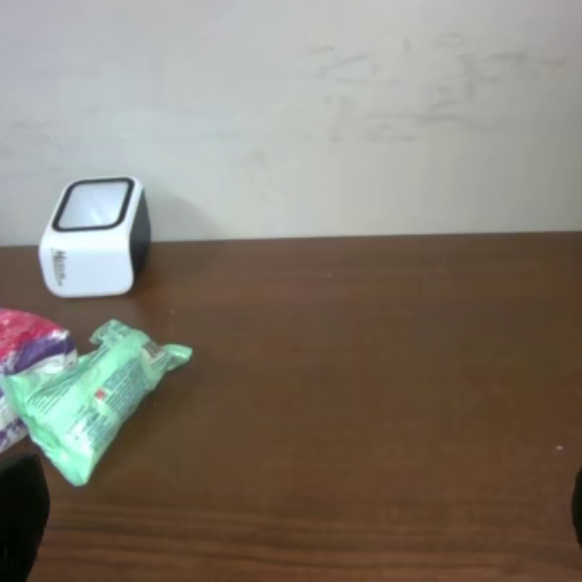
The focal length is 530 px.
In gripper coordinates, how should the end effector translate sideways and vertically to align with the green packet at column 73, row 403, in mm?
Go 143 mm left and 126 mm down.
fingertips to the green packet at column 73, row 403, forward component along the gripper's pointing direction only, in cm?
Roughly 19 cm.
